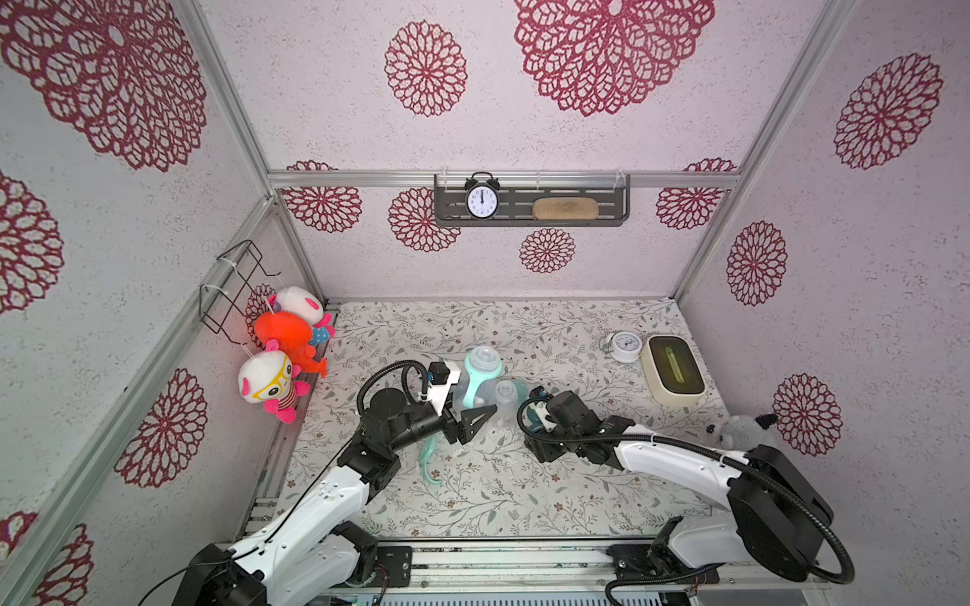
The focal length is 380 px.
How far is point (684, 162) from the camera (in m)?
0.94
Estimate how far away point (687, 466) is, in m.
0.51
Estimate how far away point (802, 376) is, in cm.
80.5
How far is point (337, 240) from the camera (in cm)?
110.3
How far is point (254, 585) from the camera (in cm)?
40.6
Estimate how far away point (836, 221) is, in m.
0.72
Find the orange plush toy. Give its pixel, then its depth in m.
(292, 333), 0.927 m
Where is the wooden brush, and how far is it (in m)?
(543, 208), 0.922 m
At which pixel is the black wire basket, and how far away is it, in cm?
(234, 268), 79.3 cm
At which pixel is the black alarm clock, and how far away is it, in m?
(482, 200), 0.917 m
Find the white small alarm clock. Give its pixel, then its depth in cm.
(626, 346), 107.0 cm
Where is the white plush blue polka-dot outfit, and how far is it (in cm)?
(297, 301), 95.5 cm
